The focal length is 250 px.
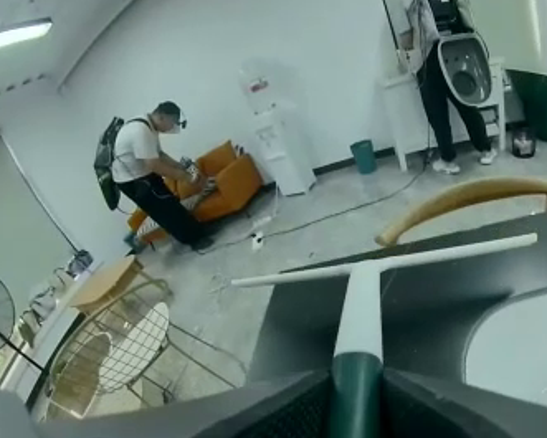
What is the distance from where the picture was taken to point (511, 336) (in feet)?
0.358

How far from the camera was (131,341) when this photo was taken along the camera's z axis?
0.989 meters

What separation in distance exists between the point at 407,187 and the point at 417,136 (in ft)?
1.574

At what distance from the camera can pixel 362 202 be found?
183.4 cm

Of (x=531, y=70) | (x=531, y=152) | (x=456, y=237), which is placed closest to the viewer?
(x=456, y=237)

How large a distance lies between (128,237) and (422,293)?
4.149 meters

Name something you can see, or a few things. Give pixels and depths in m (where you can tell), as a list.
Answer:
- squeegee (357, 304)
- black bench (489, 285): 0.149 m

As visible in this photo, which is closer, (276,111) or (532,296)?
(532,296)

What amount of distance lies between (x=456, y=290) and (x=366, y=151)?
7.111 ft

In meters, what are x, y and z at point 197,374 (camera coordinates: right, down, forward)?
(-0.458, 0.817, 1.251)

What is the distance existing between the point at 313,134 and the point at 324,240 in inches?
52.24

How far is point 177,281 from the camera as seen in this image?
7.475ft

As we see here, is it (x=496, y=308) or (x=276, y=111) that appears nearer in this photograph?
(x=496, y=308)

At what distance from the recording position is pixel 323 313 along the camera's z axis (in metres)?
0.225

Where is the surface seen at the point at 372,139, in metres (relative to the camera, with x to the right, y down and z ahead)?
(0.953, -0.826, 2.344)

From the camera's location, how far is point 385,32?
1.811 meters

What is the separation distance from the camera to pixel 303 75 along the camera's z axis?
2.243m

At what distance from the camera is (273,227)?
2184mm
